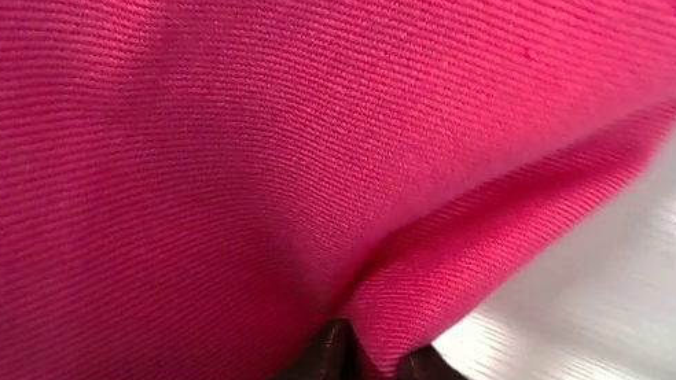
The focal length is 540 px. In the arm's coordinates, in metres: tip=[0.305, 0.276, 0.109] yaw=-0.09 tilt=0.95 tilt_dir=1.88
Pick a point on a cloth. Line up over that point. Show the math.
Cloth: at (217, 143)
Where the gripper would land: (491, 300)
Offset right in the image: about -0.019 m
Offset up in the image: about 0.048 m
Image right, in the arm's axes = (cos(yaw), sin(yaw)) = (cos(-0.09), sin(-0.09)) = (0.996, -0.090)
Image up, in the arm's axes = (-sin(yaw), cos(yaw)) = (0.090, 0.996)
Move = offset right * image right + offset up * image up = -0.019 * (0.996, -0.090) + 0.048 * (0.090, 0.996) = (-0.015, 0.050) m
Target = tip + move = (0.305, 0.276) + (-0.015, 0.050) = (0.290, 0.326) m
Distance to move = sqrt((-0.015)^2 + 0.050^2) = 0.052 m
Lined up before the move (within 0.02 m)? 0.052 >= 0.02, so no
